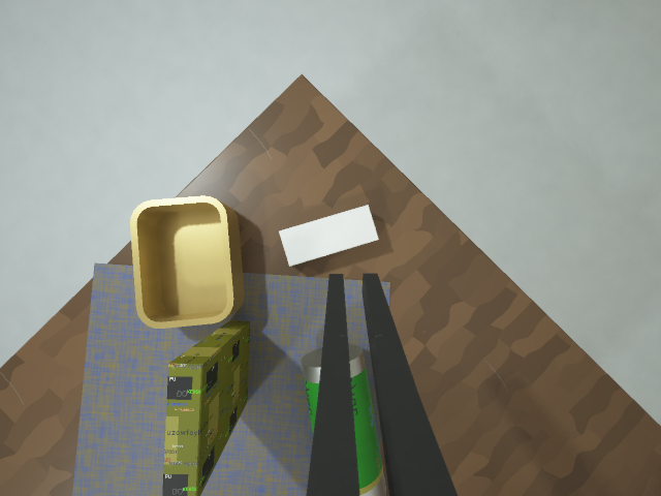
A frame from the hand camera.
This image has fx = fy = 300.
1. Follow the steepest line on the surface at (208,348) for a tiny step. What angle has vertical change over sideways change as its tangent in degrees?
around 90°
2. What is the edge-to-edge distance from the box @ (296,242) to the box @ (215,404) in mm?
around 76 millimeters
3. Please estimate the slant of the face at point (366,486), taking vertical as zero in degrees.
around 69°
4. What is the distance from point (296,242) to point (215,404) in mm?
around 159 millimeters
